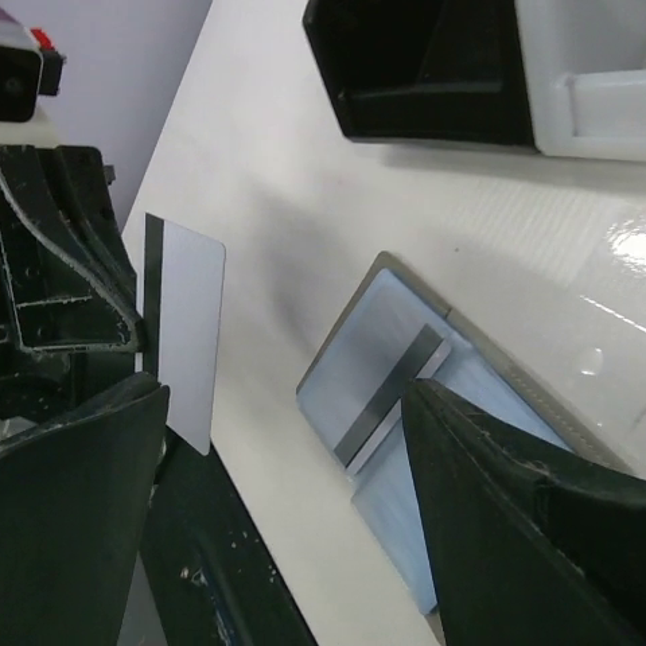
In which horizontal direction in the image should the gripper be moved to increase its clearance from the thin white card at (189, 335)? right
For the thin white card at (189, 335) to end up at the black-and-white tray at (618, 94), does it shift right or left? right
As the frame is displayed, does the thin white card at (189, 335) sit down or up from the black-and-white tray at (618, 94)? down
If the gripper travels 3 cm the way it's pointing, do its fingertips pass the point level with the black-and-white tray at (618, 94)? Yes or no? No
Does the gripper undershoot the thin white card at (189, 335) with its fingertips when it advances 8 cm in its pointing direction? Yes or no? No
